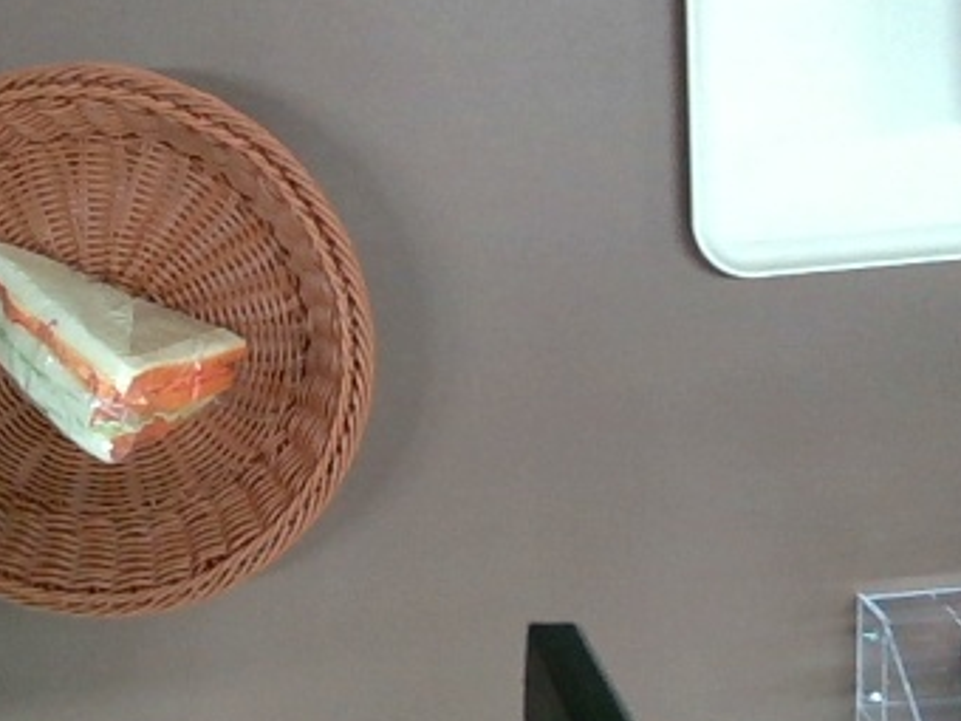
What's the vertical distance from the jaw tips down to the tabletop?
I'd estimate 0.447 metres.
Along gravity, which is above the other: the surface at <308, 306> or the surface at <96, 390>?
The surface at <96, 390> is higher.
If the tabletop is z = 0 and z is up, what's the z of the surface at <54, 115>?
It's 0.034 metres up.
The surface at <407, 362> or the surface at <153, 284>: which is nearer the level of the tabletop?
It's the surface at <407, 362>.
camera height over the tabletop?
The camera is at 0.597 metres.
